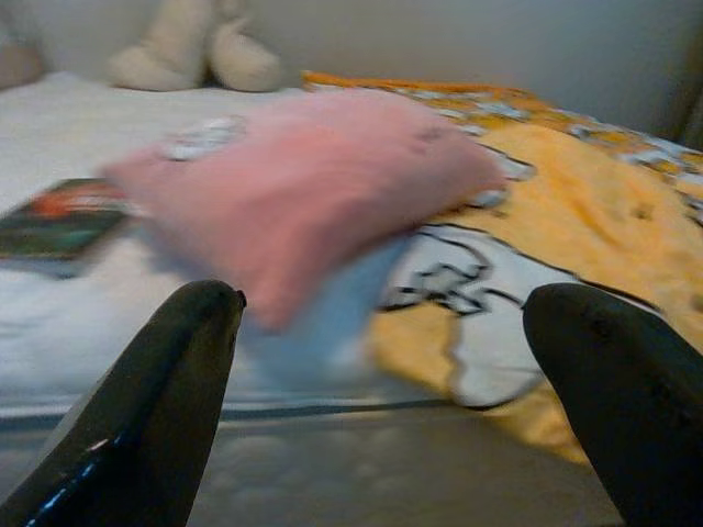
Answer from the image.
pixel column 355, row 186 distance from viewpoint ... 356 millimetres
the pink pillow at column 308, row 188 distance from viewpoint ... 337 millimetres
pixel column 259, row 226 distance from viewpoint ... 320 millimetres
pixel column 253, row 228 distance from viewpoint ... 319 millimetres
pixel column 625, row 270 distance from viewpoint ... 445 millimetres
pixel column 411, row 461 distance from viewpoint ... 424 millimetres
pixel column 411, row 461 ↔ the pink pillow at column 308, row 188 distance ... 277 millimetres
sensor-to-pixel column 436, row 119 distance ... 474 millimetres
